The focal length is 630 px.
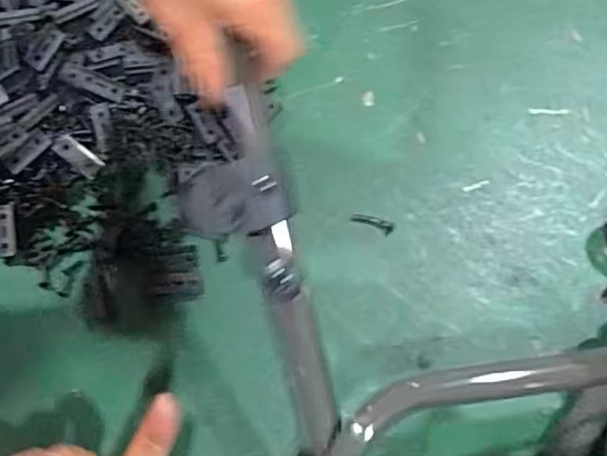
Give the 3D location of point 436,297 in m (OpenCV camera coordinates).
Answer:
(0.090, 0.047, 0.457)

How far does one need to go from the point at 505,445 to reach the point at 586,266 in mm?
144

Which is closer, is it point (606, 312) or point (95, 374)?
point (95, 374)

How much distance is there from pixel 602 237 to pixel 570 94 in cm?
12.6

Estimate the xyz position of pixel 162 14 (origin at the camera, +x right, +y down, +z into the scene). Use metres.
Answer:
(-0.071, -0.108, 0.306)

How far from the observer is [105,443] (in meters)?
0.38

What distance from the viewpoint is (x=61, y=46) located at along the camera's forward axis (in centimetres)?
44.5

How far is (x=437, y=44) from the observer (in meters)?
0.54

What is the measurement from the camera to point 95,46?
1.496 feet

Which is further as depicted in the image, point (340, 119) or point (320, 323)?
point (340, 119)

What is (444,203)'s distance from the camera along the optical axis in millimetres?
486

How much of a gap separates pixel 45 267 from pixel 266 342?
0.15 meters

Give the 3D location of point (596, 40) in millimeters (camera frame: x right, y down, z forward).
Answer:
(248, -162, 567)

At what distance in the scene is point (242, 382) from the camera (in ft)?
1.34

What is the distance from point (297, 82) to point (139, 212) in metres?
0.17

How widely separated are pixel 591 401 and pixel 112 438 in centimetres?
29.5

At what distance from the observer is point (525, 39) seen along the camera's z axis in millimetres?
555

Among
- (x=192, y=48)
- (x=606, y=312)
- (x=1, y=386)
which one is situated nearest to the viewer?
(x=192, y=48)

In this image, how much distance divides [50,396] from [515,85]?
426mm

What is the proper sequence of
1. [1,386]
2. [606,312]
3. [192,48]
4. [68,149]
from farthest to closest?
1. [606,312]
2. [68,149]
3. [1,386]
4. [192,48]

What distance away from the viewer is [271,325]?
426mm

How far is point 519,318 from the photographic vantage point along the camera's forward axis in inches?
18.15

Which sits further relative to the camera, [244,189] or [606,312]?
[606,312]
